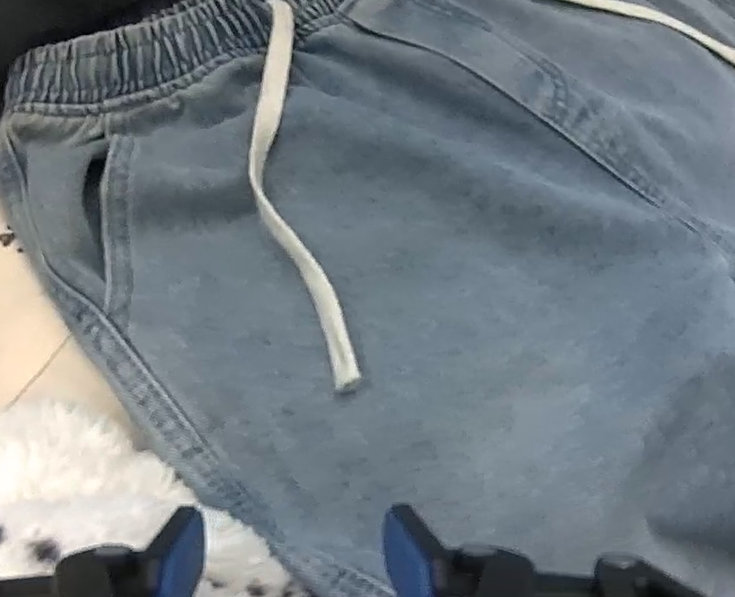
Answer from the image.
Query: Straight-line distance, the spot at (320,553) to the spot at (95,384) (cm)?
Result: 11.4 centimetres
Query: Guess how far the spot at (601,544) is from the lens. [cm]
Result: 23.5 centimetres
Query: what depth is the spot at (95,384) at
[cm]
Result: 24.5 centimetres
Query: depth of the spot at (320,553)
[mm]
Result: 218 millimetres
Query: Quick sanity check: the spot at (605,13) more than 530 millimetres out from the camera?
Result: no
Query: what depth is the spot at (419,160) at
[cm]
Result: 30.0 centimetres
